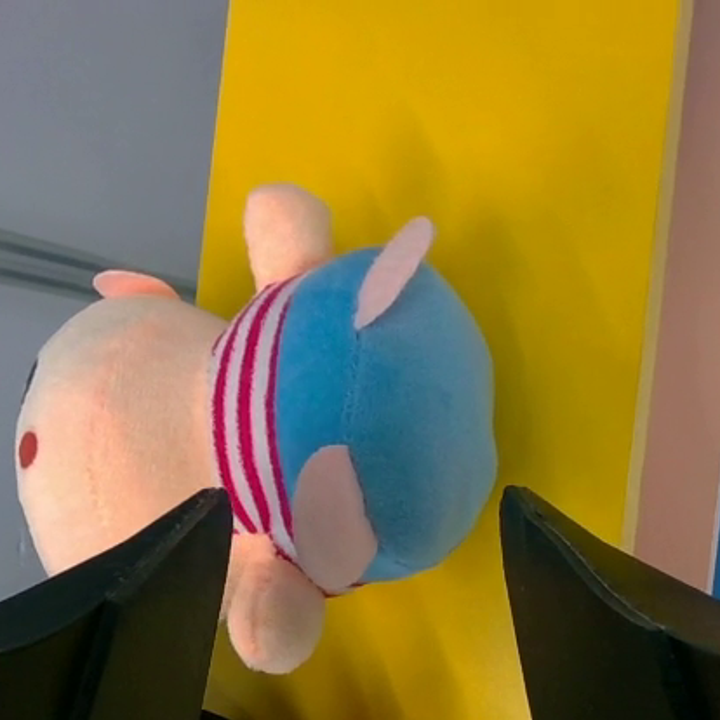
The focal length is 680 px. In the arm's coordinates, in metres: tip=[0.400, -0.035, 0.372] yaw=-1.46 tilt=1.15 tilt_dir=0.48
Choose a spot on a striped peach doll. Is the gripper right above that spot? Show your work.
Striped peach doll: pixel (350, 418)
Spot straight below the gripper: (381, 506)
Error right in the picture ≈ -0.004 m
Error up in the picture ≈ 0.021 m
Picture right, in the arm's axes = (cos(yaw), sin(yaw)) = (cos(-1.46), sin(-1.46)) = (0.111, -0.994)
Picture up, in the arm's axes = (-sin(yaw), cos(yaw)) = (0.994, 0.111)
Move = error right · picture right + error up · picture up = -0.004 · (0.111, -0.994) + 0.021 · (0.994, 0.111) = (0.020, 0.006) m
New position = tip + move = (0.400, -0.035) + (0.020, 0.006) = (0.420, -0.029) m
Length of the move = √(0.020² + 0.006²) = 0.021 m
Lined up (within 0.02 m)? 0.021 ≥ 0.02, so no
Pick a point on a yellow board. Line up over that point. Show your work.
Yellow board: pixel (489, 174)
Spot straight below the gripper: (381, 506)
Error right in the picture ≈ -0.003 m
Error up in the picture ≈ 0.108 m
Picture right, in the arm's axes = (cos(yaw), sin(yaw)) = (cos(-1.46), sin(-1.46)) = (0.111, -0.994)
Picture up, in the arm's axes = (-sin(yaw), cos(yaw)) = (0.994, 0.111)
Move = error right · picture right + error up · picture up = -0.003 · (0.111, -0.994) + 0.108 · (0.994, 0.111) = (0.107, 0.015) m
New position = tip + move = (0.400, -0.035) + (0.107, 0.015) = (0.507, -0.020) m
Length of the move = √(0.107² + 0.015²) = 0.108 m
Lined up before the move (within 0.02 m)? 0.108 ≥ 0.02, so no
